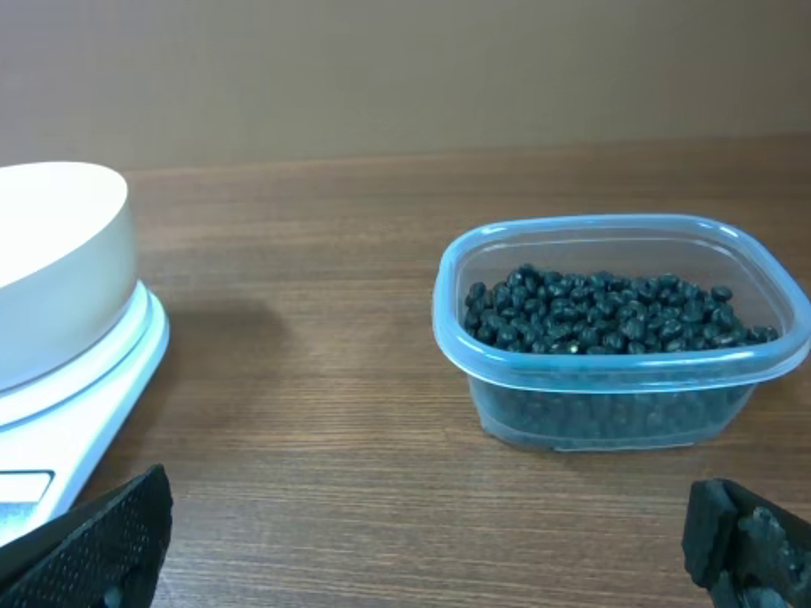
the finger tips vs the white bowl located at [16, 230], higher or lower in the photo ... lower
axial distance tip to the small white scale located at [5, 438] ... 5.6 inches
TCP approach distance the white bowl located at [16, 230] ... 10.2 inches
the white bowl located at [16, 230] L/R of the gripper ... left
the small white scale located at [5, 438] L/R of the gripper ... left
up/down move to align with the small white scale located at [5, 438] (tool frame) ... down: 3.9 inches
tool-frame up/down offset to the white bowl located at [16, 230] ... down: 1.2 inches
